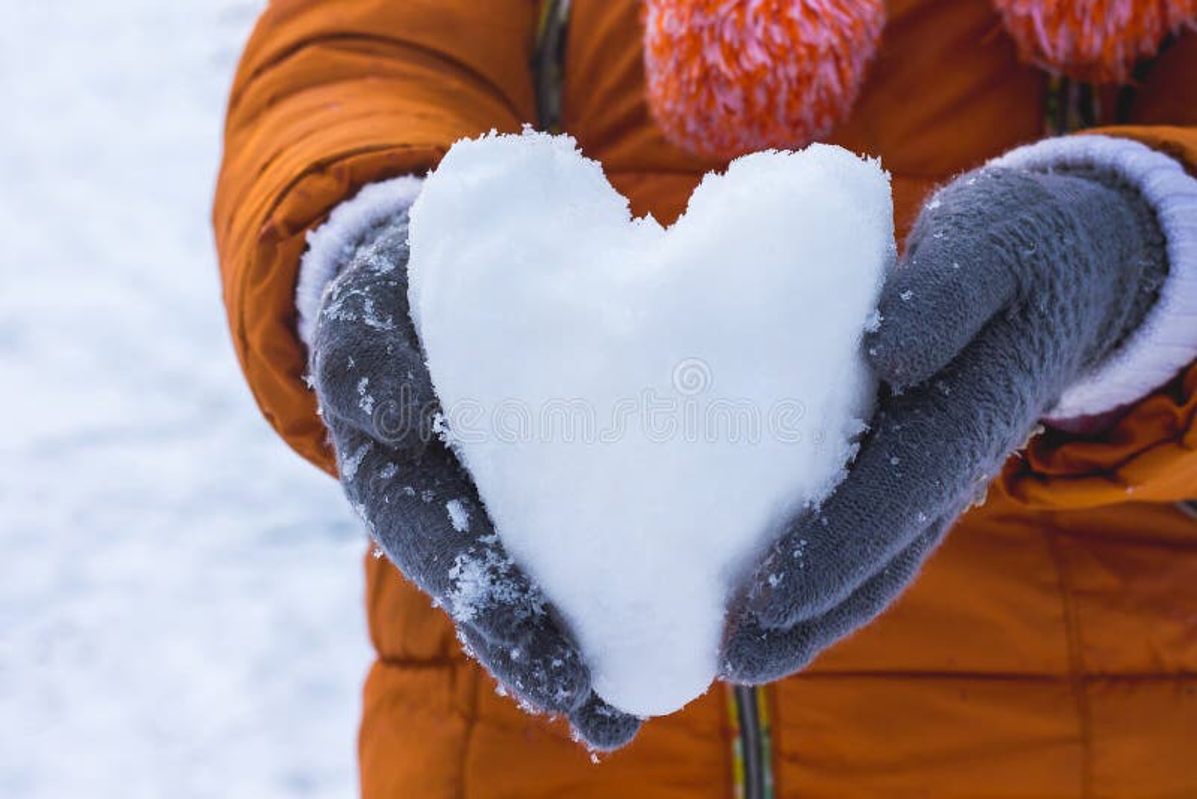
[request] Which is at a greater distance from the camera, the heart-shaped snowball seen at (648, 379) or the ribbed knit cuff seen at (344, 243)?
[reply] ribbed knit cuff
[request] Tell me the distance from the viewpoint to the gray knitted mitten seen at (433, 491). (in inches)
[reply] 18.0
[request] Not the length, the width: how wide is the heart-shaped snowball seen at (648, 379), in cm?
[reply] 16.7
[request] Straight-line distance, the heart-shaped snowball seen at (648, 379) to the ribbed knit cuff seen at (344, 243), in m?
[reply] 0.158
